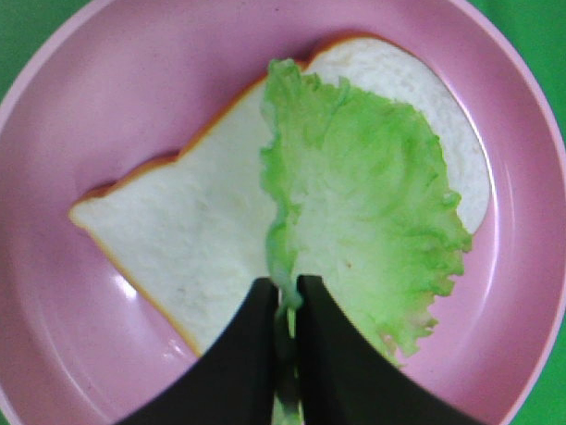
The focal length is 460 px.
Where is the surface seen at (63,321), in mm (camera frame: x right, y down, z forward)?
(-76, 38, 163)

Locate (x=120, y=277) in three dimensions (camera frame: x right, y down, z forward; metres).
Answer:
(-0.060, 0.024, 0.171)

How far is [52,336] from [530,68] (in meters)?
0.214

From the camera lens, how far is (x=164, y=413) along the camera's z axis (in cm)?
6.5

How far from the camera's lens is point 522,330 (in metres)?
0.186

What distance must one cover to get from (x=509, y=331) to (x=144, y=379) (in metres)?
0.145

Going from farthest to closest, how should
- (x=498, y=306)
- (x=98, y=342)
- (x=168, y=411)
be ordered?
(x=498, y=306)
(x=98, y=342)
(x=168, y=411)

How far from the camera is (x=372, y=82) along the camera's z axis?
0.158m

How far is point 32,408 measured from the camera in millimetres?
148

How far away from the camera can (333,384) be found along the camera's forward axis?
2.84 inches

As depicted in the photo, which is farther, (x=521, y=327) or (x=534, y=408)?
(x=534, y=408)

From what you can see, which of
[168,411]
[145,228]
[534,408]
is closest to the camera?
[168,411]

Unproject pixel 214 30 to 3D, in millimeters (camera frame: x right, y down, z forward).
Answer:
(-24, -63, 157)

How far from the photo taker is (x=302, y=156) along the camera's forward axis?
149 mm

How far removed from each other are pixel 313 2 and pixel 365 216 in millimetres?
77

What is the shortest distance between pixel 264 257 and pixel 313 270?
0.017 m

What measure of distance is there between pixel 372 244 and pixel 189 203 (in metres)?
0.065

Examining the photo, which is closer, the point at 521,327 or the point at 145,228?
the point at 145,228

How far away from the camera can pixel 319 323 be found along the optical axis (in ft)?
0.304

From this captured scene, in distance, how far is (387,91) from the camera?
15.9cm

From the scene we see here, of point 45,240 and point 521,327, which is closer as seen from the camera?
point 45,240

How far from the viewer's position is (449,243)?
16.7 cm
